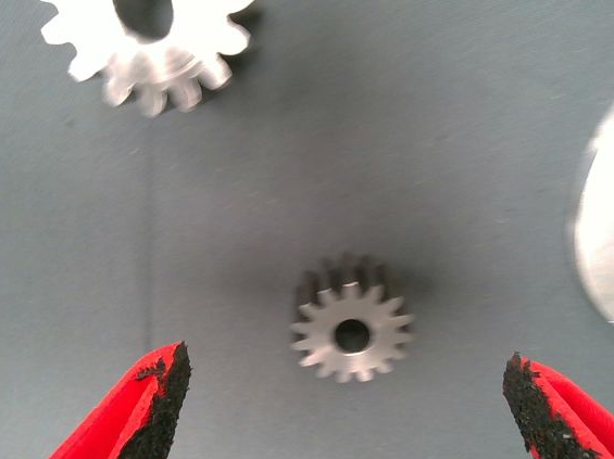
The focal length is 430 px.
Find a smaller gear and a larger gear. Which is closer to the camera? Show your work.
Smaller gear: at (351, 332), depth ~ 15.6 cm
Larger gear: at (84, 27), depth ~ 10.3 cm
Compare the depths: 10.3 < 15.6
Answer: larger gear
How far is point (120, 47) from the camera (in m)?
0.104
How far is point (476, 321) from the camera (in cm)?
17.8
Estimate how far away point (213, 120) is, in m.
0.142
